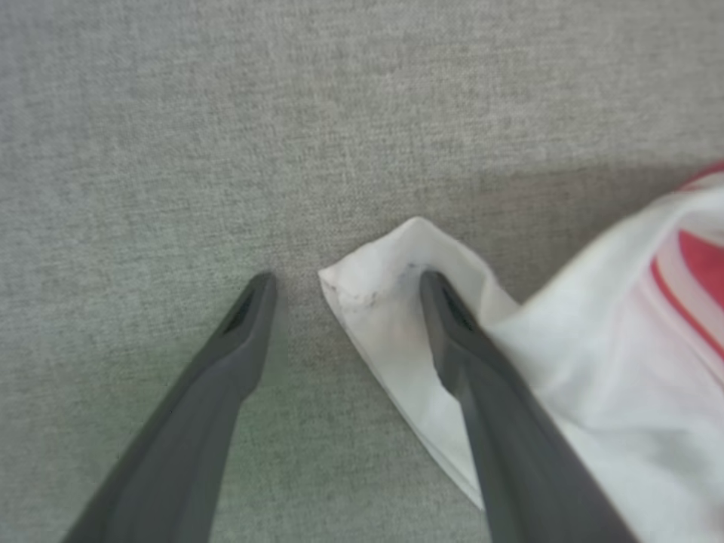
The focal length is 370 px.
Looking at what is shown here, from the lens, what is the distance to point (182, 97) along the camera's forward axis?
8.4 cm

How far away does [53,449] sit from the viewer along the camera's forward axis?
0.306ft

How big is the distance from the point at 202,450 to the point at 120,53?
9.1 centimetres

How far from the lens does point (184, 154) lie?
0.280ft

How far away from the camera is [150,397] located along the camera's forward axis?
93 millimetres

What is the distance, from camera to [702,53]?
9.7 centimetres

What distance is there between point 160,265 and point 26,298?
0.037 metres

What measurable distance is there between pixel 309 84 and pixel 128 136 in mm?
46

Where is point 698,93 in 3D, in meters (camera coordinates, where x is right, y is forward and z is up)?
(0.089, 0.098, 0.047)

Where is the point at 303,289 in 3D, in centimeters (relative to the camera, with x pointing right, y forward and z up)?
(-1.5, 9.3, -0.4)

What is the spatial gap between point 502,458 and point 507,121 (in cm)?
7.6

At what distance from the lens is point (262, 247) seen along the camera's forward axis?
9.1cm

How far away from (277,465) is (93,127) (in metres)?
0.100

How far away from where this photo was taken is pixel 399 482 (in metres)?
0.105

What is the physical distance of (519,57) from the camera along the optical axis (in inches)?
3.59

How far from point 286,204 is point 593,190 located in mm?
79

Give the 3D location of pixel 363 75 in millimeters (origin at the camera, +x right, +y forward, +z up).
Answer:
(0, 88, 48)

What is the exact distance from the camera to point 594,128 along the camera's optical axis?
0.096 metres
